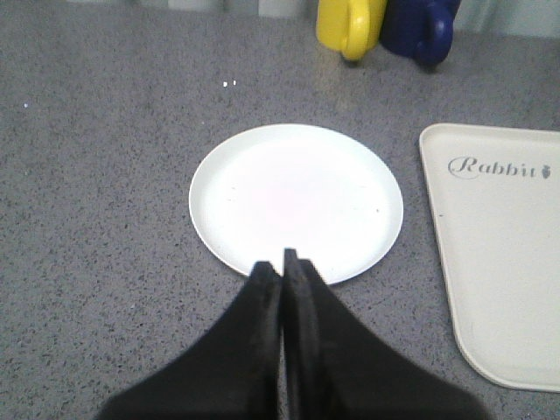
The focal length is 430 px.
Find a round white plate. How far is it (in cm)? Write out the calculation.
Pixel: (304, 188)
Edges: (190, 190), (402, 213)
Apparent span = √((402 − 190)² + (213 − 190)²) = 213 px
Physical span ≈ 18.4 cm
Depth = focal length × physical span ÷ apparent span = 430 × 18.4 ÷ 213 = 37.1 cm
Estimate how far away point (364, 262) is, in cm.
34.3
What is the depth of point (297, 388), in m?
0.090
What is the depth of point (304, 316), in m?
0.089
